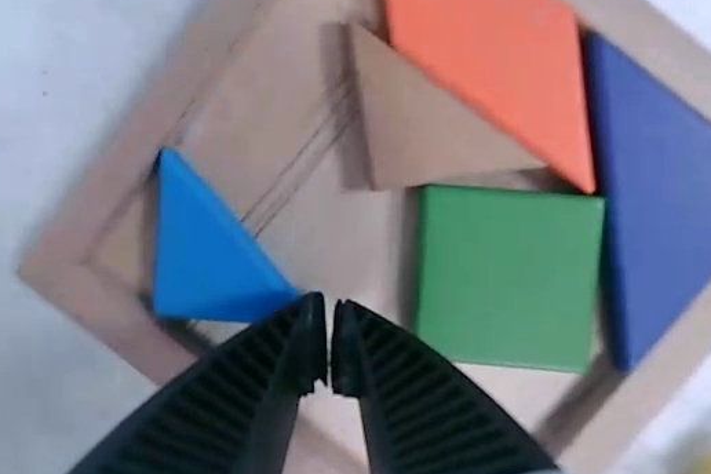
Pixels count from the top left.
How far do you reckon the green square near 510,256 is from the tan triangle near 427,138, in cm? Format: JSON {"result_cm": 2.8}
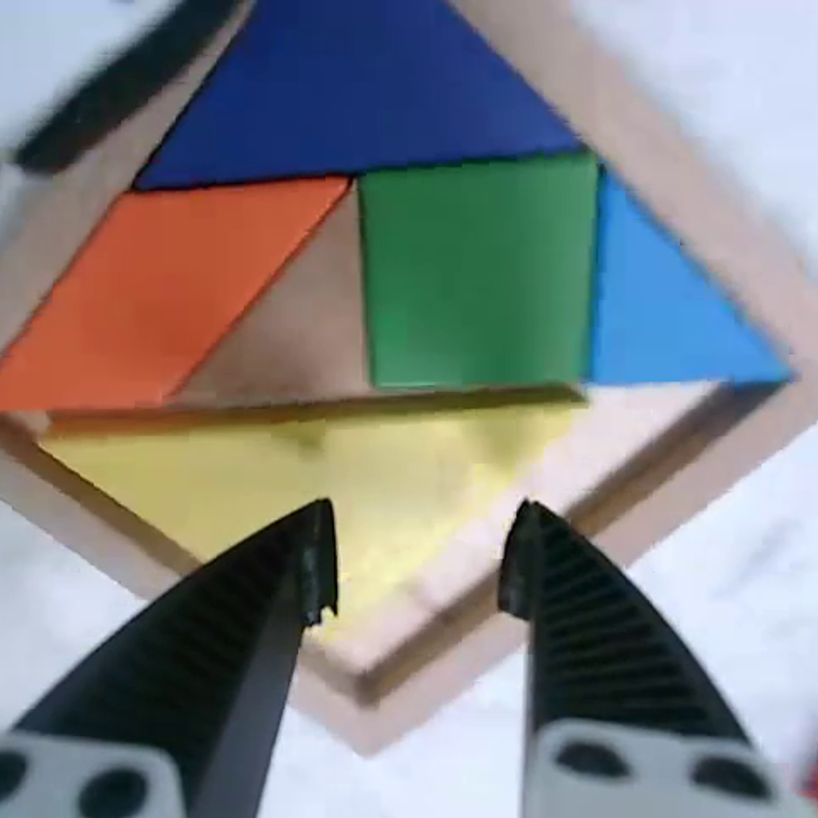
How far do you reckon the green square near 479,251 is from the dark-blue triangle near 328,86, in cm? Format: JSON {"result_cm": 3.7}
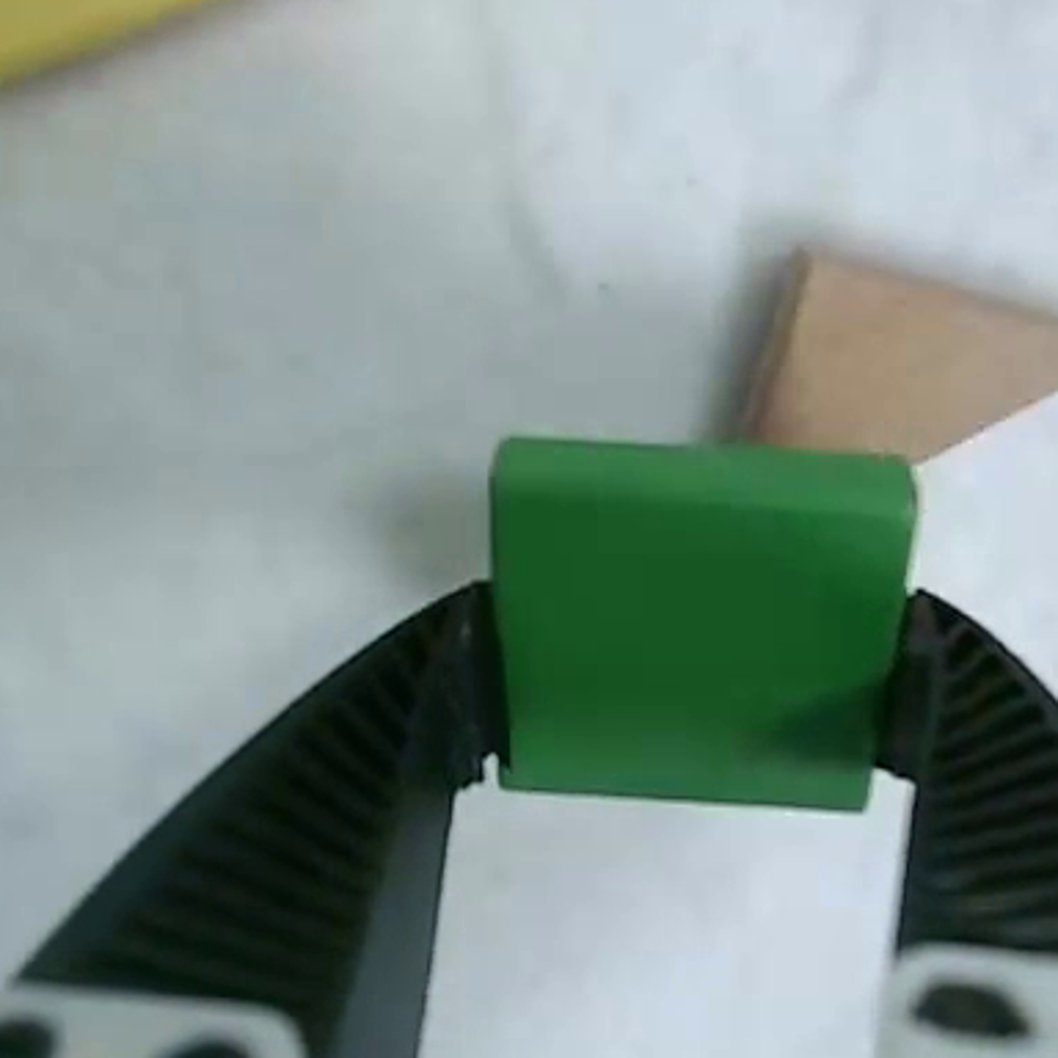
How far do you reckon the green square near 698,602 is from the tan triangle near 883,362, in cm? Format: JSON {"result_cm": 3.1}
